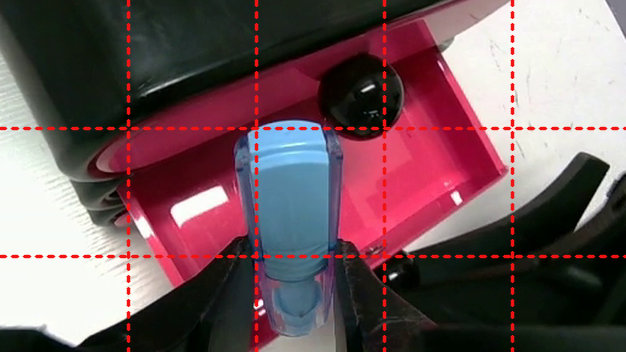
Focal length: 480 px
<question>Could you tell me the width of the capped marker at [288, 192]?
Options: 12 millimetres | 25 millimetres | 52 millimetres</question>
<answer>25 millimetres</answer>
